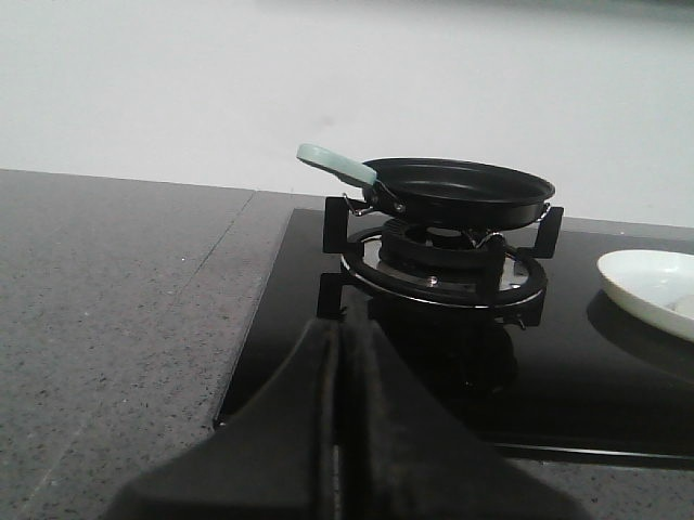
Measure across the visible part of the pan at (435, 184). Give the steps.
Actual size ≈ 16.1 cm
Edges: (342, 180), (548, 206)
Size in the image = √((548 - 342)² + (206 - 180)²) = 208 px
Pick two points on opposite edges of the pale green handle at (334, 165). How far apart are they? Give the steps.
Actual size ≈ 5.9 cm
Edges: (297, 150), (374, 181)
Size in the image = √((374 - 297)² + (181 - 150)²) = 83 px
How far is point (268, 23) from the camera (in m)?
0.66
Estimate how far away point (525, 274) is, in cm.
45.4
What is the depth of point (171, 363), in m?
0.30
